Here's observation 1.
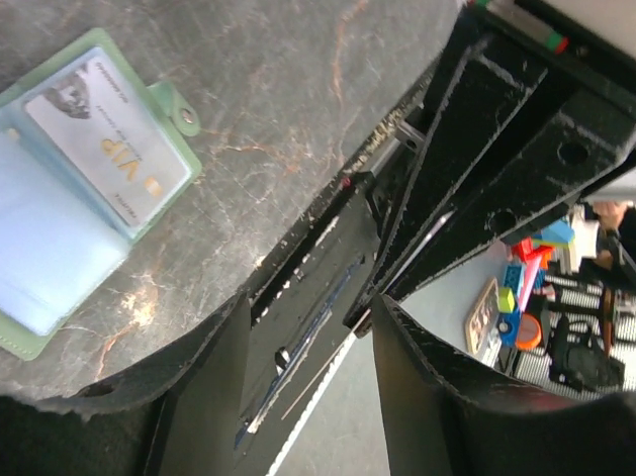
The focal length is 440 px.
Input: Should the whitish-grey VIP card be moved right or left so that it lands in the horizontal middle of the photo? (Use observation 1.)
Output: right
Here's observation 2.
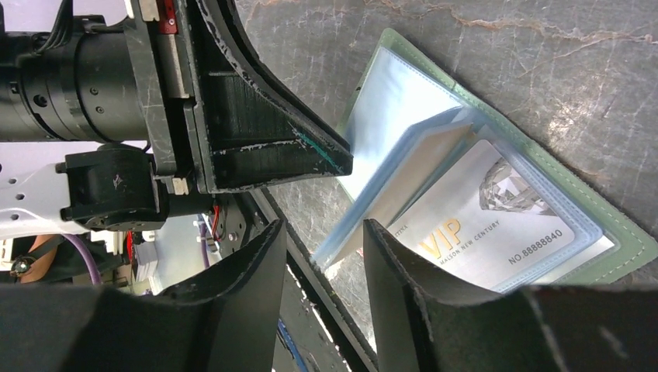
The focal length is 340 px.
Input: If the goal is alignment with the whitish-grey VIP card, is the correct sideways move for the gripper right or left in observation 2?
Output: right
